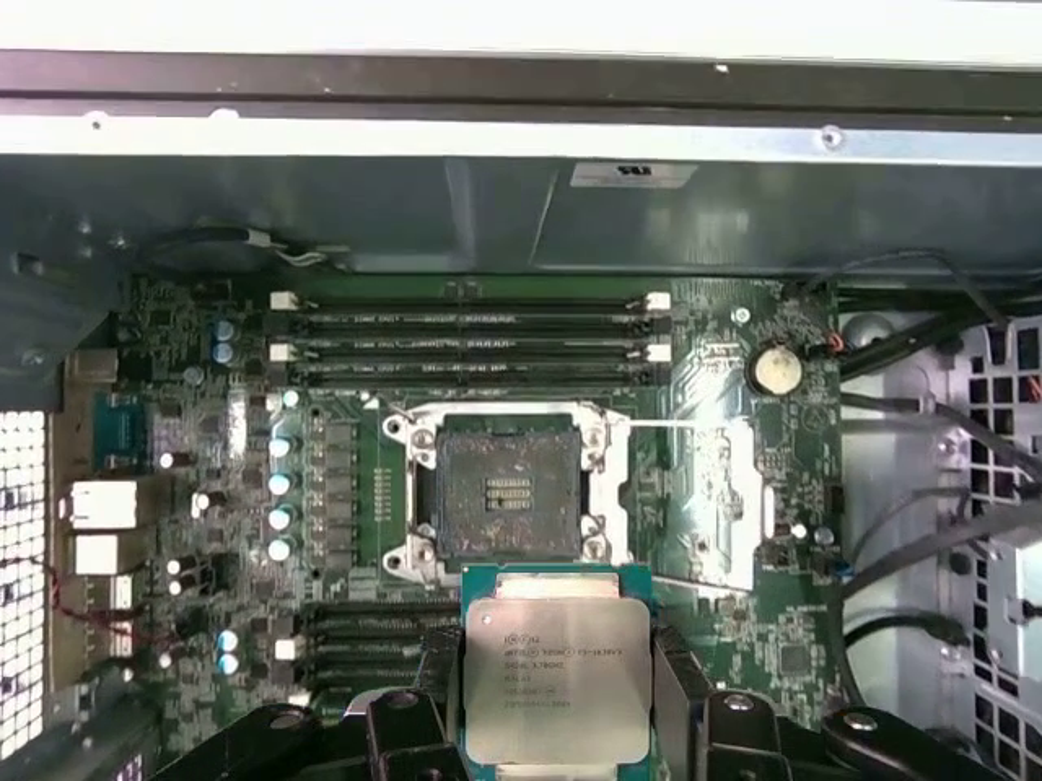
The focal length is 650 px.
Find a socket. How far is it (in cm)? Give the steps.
Location: (507, 497)
Opposite edges: (407, 493), (617, 493)
Apparent size = 617 − 407 = 210 px
Physical size ≈ 8.5 cm
Distance from the camera = focal length × physical size ÷ apparent size = 650 × 8.5 ÷ 210 = 26.3 cm
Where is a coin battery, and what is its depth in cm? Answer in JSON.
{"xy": [777, 368], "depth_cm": 27.0}
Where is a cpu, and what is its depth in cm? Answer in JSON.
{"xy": [557, 680], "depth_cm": 14.7}
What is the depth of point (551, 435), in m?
0.267
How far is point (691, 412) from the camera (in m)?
0.273
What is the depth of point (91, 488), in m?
0.231
